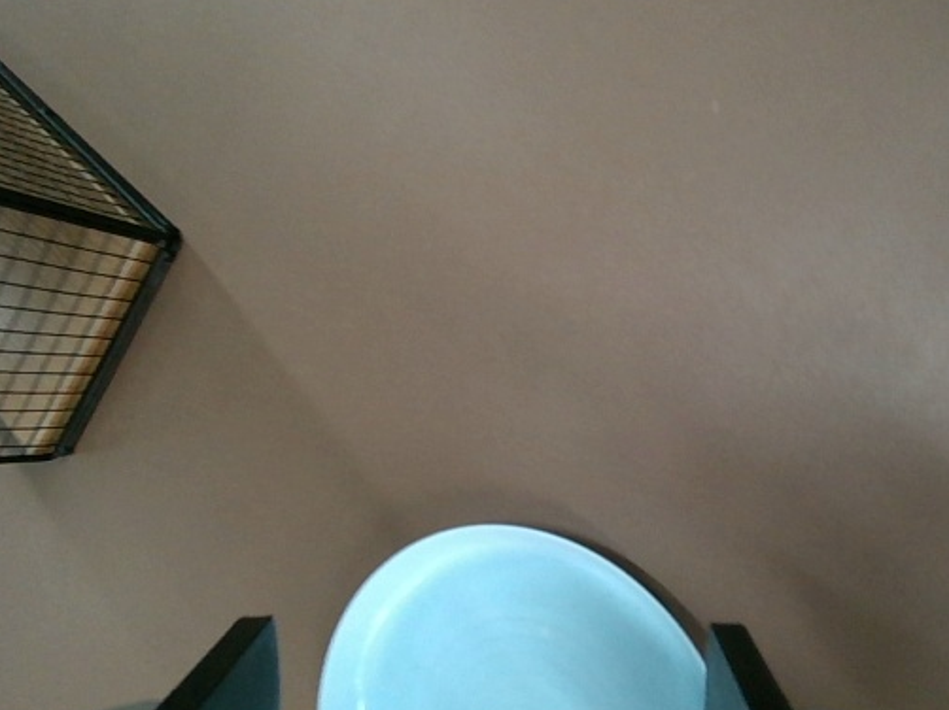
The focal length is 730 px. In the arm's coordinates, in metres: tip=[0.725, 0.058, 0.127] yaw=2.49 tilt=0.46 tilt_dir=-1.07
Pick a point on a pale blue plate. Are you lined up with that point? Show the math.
Pale blue plate: at (507, 682)
Going straight down, the gripper lands at: (653, 549)
Error right in the picture ≈ -0.063 m
Error up in the picture ≈ -0.058 m
Picture right, in the arm's axes = (cos(yaw), sin(yaw)) = (cos(2.49), sin(2.49)) = (-0.795, 0.606)
Picture up, in the arm's axes = (-sin(yaw), cos(yaw)) = (-0.606, -0.795)
Move = error right × picture right + error up × picture up = -0.063 × (-0.795, 0.606) + (-0.058) × (-0.606, -0.795) = (0.085, 0.008) m
Target = tip + move = (0.725, 0.058) + (0.085, 0.008) = (0.810, 0.066) m
Distance to move = √(0.085² + 0.008²) = 0.085 m
Lined up (within 0.02 m)? 0.085 ≥ 0.02, so no
